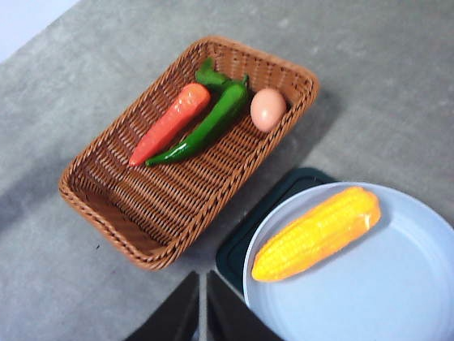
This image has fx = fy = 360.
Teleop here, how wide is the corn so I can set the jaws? 4.5 centimetres
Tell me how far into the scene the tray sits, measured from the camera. 40.7 centimetres
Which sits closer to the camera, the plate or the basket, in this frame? the plate
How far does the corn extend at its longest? 13.7 centimetres
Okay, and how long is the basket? 28.7 centimetres
